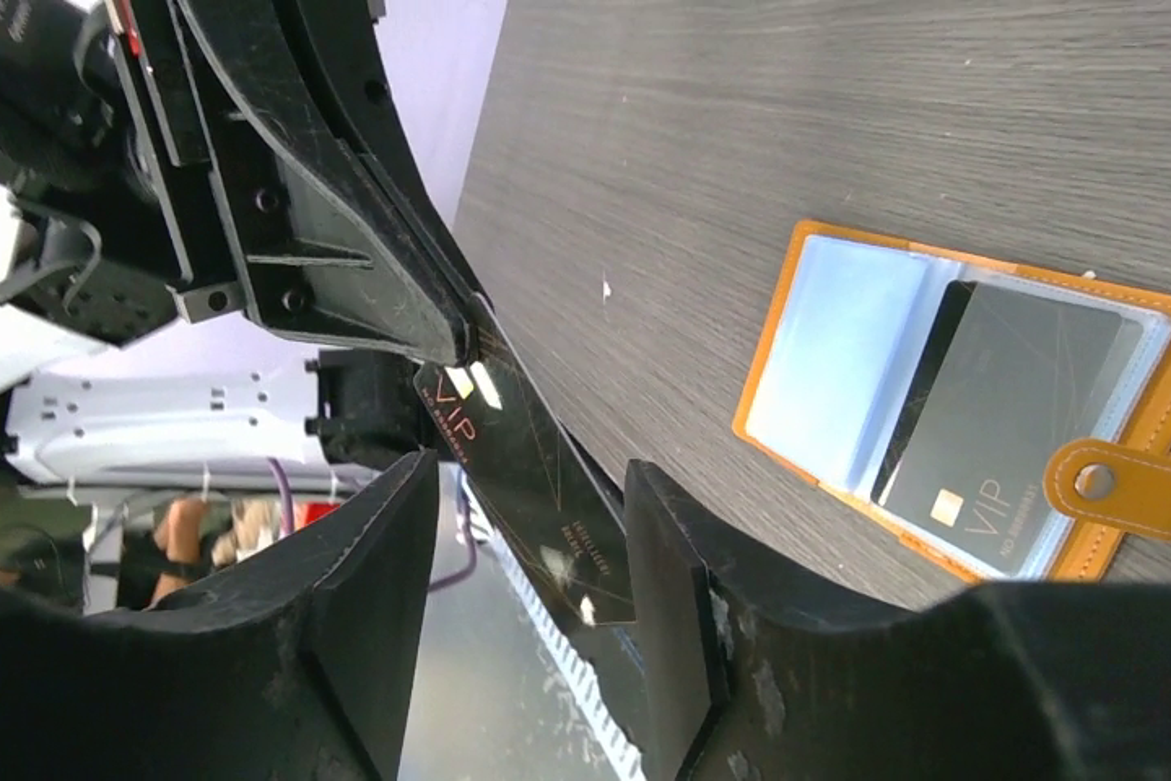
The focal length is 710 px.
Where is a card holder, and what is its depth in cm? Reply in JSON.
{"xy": [978, 386], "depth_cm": 23.4}
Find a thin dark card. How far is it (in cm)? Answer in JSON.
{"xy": [547, 505], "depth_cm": 17.1}
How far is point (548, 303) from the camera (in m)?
0.53
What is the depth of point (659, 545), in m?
0.10
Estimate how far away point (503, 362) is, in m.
0.17
